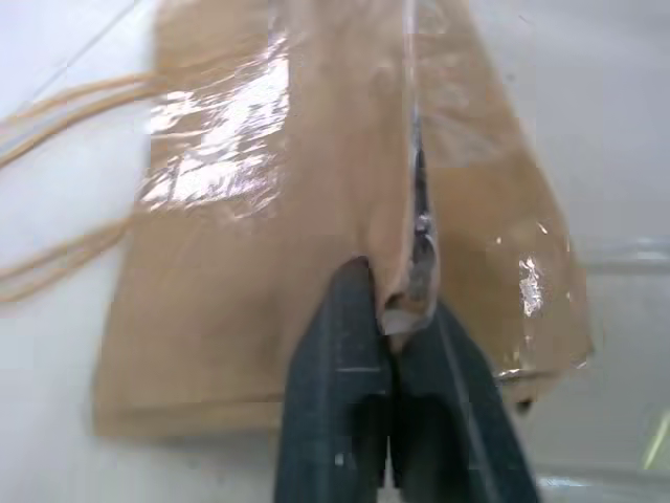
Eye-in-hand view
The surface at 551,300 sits 94 mm from the camera.
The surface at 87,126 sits 159 mm from the camera.
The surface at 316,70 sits 144 mm from the camera.
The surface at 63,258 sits 130 mm from the camera.
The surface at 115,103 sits 161 mm from the camera.
